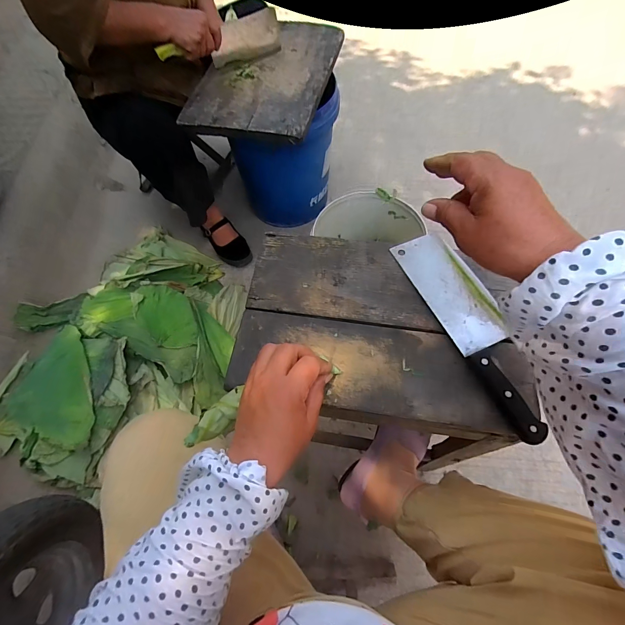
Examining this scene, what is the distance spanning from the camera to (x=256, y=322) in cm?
43.9

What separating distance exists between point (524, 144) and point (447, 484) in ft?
4.675

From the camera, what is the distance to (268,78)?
82.5 cm

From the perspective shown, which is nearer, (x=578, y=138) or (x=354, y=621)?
(x=354, y=621)

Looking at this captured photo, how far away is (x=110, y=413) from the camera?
0.783 meters

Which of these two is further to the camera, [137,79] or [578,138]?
[578,138]

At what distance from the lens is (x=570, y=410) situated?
27.1 cm

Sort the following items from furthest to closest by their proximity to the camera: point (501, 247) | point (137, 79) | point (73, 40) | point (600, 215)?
point (600, 215) → point (137, 79) → point (73, 40) → point (501, 247)

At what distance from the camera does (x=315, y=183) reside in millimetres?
1017

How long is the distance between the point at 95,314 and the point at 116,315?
5.9 cm

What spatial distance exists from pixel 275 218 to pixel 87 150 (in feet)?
2.697

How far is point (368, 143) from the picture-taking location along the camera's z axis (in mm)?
1336

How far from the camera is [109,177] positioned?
1.287 m

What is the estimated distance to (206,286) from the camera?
1.025m

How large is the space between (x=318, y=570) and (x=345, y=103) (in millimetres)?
1670

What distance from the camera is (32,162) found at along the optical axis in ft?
3.912

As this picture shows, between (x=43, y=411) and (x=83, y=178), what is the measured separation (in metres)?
0.864

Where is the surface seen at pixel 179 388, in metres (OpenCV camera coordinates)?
(-0.338, 0.192, 0.855)

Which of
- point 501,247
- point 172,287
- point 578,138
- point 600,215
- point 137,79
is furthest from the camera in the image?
point 578,138

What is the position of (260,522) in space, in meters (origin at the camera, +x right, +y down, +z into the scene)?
(-0.047, 0.189, 0.302)

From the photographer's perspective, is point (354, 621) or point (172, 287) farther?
point (172, 287)

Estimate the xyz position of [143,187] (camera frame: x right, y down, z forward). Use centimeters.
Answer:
(-60.6, -45.0, 120.7)

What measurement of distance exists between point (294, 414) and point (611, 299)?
259 mm
